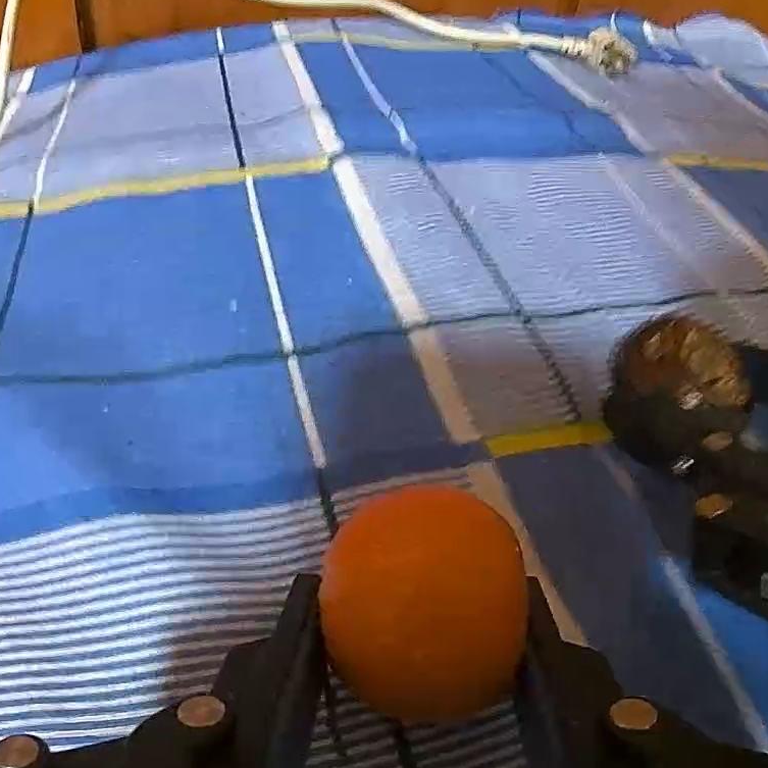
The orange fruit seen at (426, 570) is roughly 3.4 centimeters across.
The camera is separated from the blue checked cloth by 20.3 centimeters.
